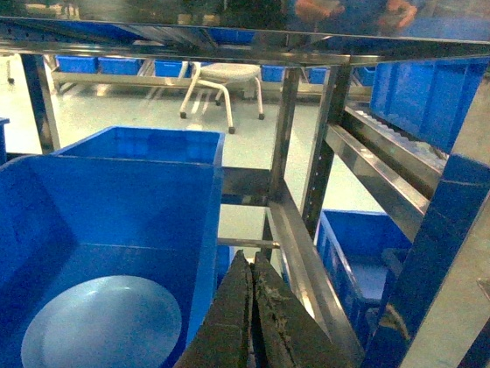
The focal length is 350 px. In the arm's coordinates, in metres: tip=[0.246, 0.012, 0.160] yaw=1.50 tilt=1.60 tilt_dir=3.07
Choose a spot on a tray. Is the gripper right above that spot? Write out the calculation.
Tray: at (102, 329)
Spot straight below the gripper: below the image
Offset right in the image ≈ -0.147 m
Offset up in the image ≈ 0.226 m
Image right, in the arm's axes = (cos(yaw), sin(yaw)) = (cos(1.50), sin(1.50)) = (0.071, 0.997)
Image up, in the arm's axes = (-sin(yaw), cos(yaw)) = (-0.997, 0.071)
Move = offset right · image right + offset up · image up = -0.147 · (0.071, 0.997) + 0.226 · (-0.997, 0.071) = (-0.236, -0.131) m
Goal = tip + move = (0.246, 0.012) + (-0.236, -0.131) = (0.010, -0.119) m
Distance to move = √((-0.236)² + (-0.131)²) = 0.270 m
Lined up (within 0.02 m)? 0.270 ≥ 0.02, so no
